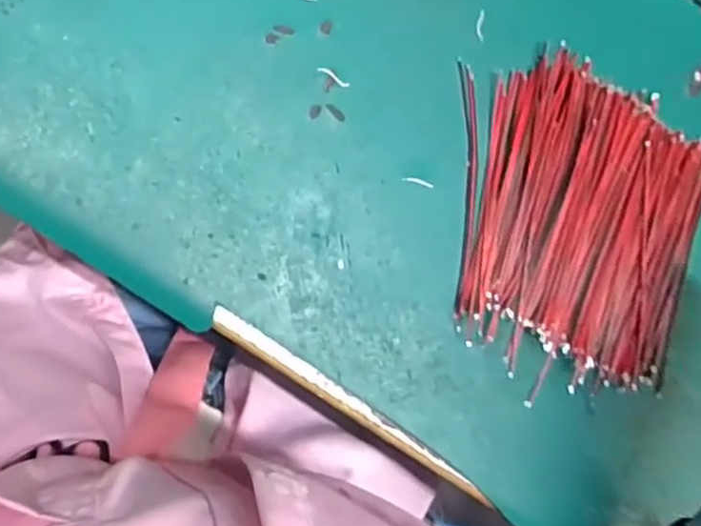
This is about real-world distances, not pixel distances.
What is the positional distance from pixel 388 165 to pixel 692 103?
19.1 centimetres

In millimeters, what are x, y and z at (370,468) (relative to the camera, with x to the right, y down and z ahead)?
(9, 136, 490)

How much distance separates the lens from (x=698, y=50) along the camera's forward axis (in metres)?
0.413

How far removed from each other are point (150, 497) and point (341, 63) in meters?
0.221

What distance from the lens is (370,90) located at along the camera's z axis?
1.159 feet

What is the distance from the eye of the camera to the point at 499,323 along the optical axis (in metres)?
0.379

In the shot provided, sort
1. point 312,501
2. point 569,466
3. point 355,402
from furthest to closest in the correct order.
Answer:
point 569,466, point 355,402, point 312,501

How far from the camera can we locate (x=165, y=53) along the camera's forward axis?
0.316 meters

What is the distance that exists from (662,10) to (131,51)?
11.69 inches

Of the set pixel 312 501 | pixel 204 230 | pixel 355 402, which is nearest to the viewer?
pixel 312 501

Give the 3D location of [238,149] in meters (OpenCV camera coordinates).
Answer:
(-0.057, -0.057, 0.332)

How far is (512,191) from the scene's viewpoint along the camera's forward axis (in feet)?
1.240

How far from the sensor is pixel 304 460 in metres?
0.442

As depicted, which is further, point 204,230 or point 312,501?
point 204,230

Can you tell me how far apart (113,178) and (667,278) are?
303 mm

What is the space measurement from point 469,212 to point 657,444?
171mm

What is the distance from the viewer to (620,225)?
391mm

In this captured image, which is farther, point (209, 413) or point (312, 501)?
point (209, 413)

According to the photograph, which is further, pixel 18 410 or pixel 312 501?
pixel 18 410

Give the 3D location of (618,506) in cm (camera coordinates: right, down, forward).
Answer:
(14.1, 13.0, 42.0)

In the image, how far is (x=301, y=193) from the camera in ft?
1.132

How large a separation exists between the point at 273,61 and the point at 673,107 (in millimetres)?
237

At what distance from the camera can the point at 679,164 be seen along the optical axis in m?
0.402
